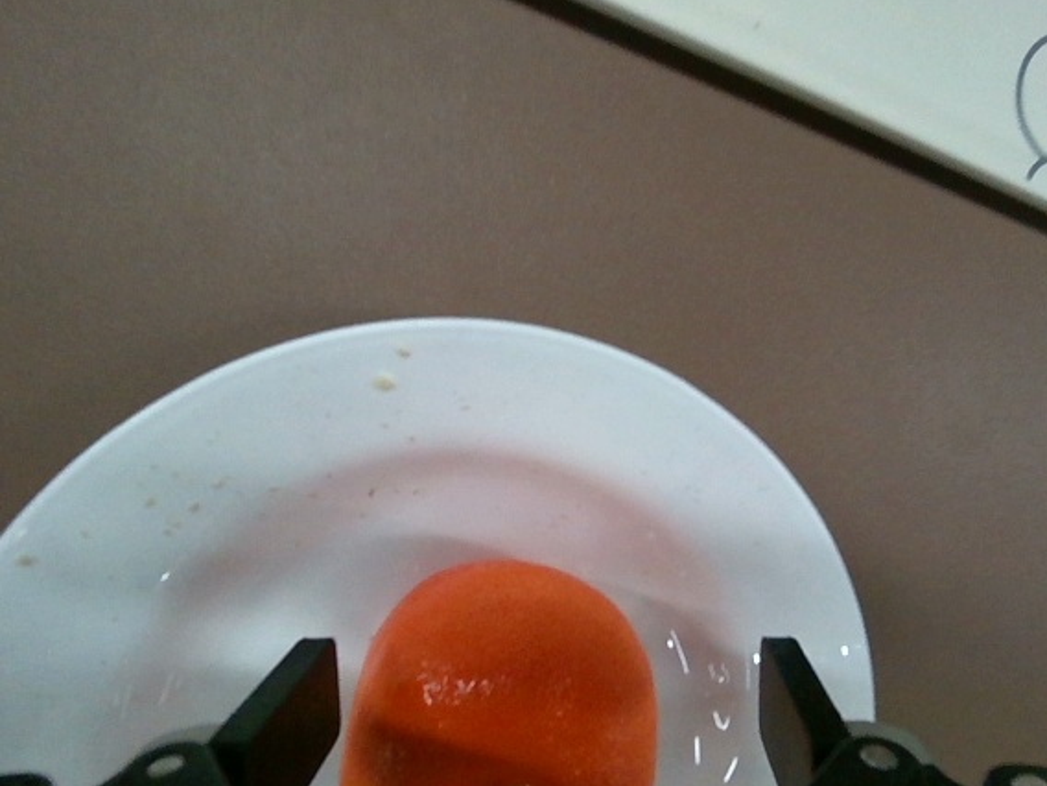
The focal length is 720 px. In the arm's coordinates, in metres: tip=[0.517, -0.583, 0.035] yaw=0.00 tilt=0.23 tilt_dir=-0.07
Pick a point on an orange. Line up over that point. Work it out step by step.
Orange: at (505, 702)
Spot straight below the gripper: (550, 652)
Gap right in the picture ≈ -0.012 m
Gap up in the picture ≈ -0.001 m
Picture right, in the arm's axes = (cos(yaw), sin(yaw)) = (cos(0.00), sin(0.00)) = (1.000, 0.000)
Picture up, in the arm's axes = (-sin(yaw), cos(yaw)) = (0.000, 1.000)
Move = gap right * picture right + gap up * picture up = -0.012 * (1.000, 0.000) + (-0.001) * (0.000, 1.000) = (-0.012, -0.001) m
New position = tip + move = (0.517, -0.583) + (-0.012, -0.001) = (0.505, -0.584) m
Length of the move = sqrt((-0.012)^2 + (-0.001)^2) = 0.012 m
Lined up before moving (within 0.02 m)? 0.012 < 0.02, so yes
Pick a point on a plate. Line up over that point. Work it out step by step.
Plate: at (264, 512)
Spot straight below the gripper: (550, 652)
Gap right in the picture ≈ -0.064 m
Gap up in the picture ≈ 0.033 m
Picture right, in the arm's axes = (cos(yaw), sin(yaw)) = (cos(0.00), sin(0.00)) = (1.000, 0.000)
Picture up, in the arm's axes = (-sin(yaw), cos(yaw)) = (0.000, 1.000)
Move = gap right * picture right + gap up * picture up = -0.064 * (1.000, 0.000) + 0.033 * (0.000, 1.000) = (-0.064, 0.033) m
New position = tip + move = (0.517, -0.583) + (-0.064, 0.033) = (0.453, -0.550) m
Length of the move = sqrt((-0.064)^2 + 0.033^2) = 0.072 m
Lined up before moving (within 0.02 m)? 0.072 >= 0.02, so no
